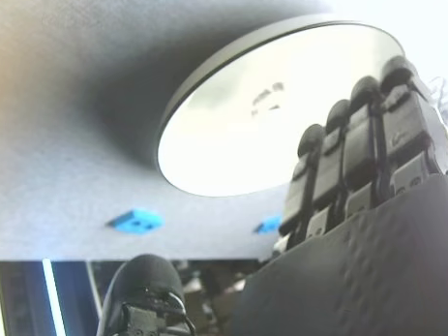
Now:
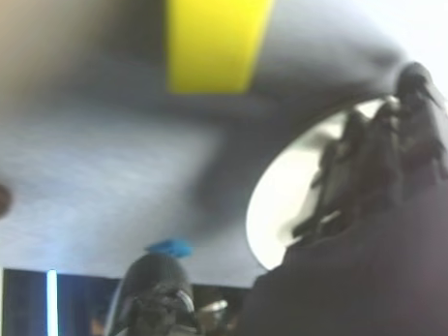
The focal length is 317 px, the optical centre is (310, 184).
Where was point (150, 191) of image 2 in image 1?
[71, 150]
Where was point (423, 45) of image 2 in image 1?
out of view
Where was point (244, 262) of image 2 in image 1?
[230, 231]
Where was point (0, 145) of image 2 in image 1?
out of view
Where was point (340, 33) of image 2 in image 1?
out of view
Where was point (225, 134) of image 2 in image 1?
[121, 63]
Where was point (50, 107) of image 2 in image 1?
out of view
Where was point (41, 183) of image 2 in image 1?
out of view
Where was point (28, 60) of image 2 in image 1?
out of view
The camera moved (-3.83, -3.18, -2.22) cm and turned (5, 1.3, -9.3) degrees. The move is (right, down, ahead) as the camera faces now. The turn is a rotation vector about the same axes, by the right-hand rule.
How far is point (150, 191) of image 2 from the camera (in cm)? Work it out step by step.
Match in image 1: (71, 150)
Lens distortion: small
Corrected for the turn = (71, 150) rotated by (-5, -1.3, 9.3) degrees = (69, 138)
Disparity in x = 69 − 150 = -81 px
Pixels from centre = 69 − 310 = -241 px
Depth = (focal length × move right − pixels from centre × move ahead) / disparity = (317 × (-3.83) − (-241) × (-2.22)) / (-81) = (-1214.11 − 535.02) / (-81) = -1749.13 / (-81) = 21.6 cm
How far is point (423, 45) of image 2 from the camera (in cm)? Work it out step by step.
Match in image 1: out of view, so can't triangulate
Depth by eye ≈ 16.7 cm
